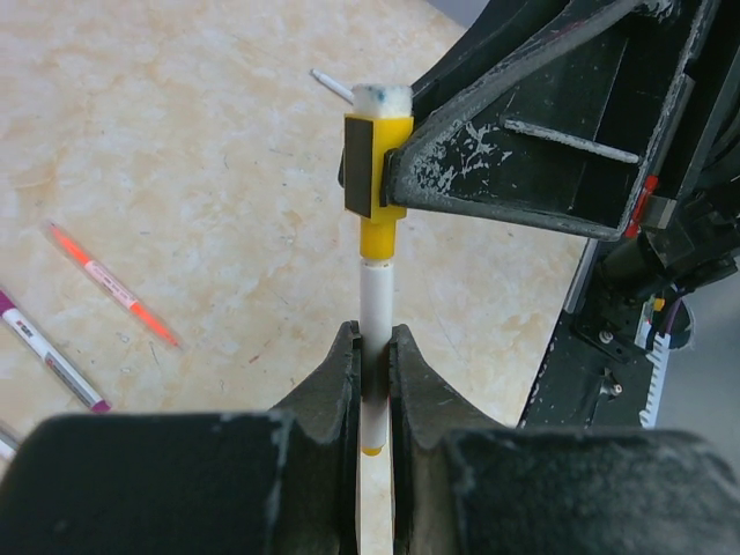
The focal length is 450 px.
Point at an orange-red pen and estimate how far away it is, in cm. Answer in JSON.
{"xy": [111, 286], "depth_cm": 34.4}
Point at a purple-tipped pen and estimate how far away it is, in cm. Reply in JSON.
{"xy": [52, 360], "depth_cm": 30.7}
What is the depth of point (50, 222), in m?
0.355
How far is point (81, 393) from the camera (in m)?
0.305
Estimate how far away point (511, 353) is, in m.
0.435
